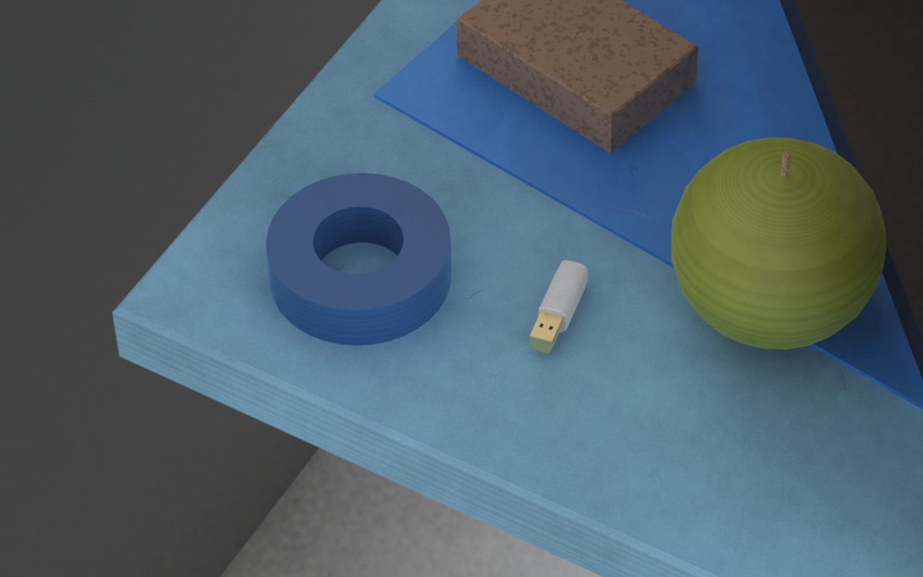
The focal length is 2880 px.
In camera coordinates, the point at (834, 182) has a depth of 0.962 meters.
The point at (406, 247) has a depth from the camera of 1.010 meters.
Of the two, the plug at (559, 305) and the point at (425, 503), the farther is the point at (425, 503).
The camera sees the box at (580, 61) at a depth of 1.064 meters.
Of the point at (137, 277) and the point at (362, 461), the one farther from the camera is the point at (137, 277).
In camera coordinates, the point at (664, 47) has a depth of 1.069 meters.
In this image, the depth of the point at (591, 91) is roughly 1.054 meters.
